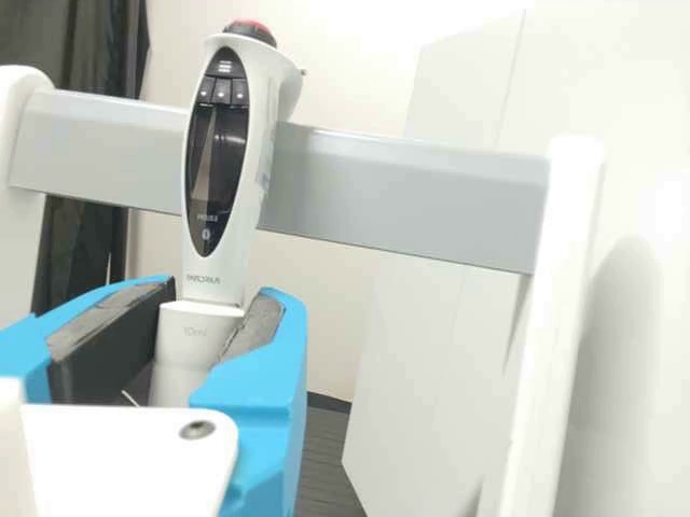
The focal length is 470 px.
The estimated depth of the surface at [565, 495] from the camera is 245mm.
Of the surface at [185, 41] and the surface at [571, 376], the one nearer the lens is the surface at [571, 376].
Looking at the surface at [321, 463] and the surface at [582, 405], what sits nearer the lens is the surface at [582, 405].
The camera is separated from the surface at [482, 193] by 201mm.
